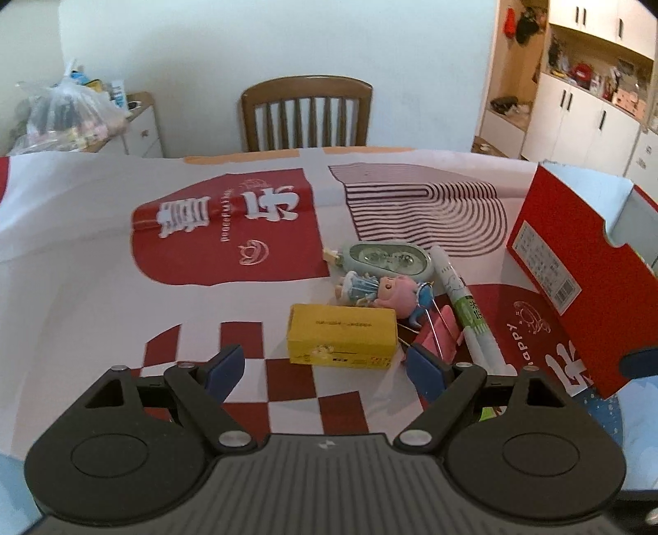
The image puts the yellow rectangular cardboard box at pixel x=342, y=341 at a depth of 188 millimetres.
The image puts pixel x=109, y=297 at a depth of 240 millimetres.
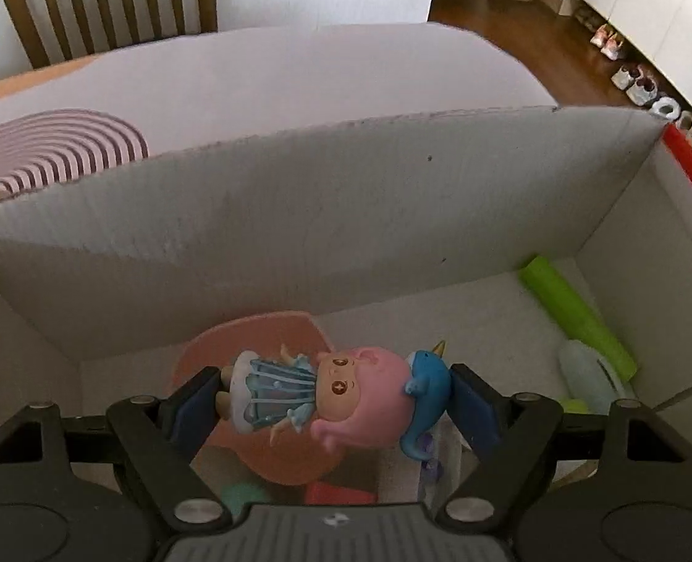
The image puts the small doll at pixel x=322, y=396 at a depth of 127 millimetres.
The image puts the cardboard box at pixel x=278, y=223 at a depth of 153 millimetres.
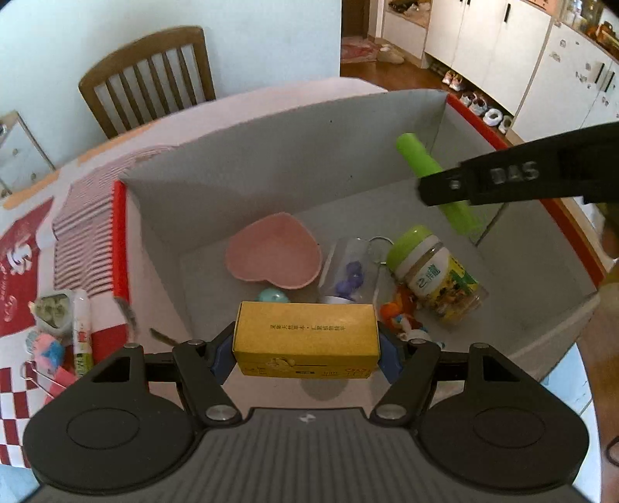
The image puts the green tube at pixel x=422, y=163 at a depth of 168 millimetres.
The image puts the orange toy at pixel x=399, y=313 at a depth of 206 millimetres.
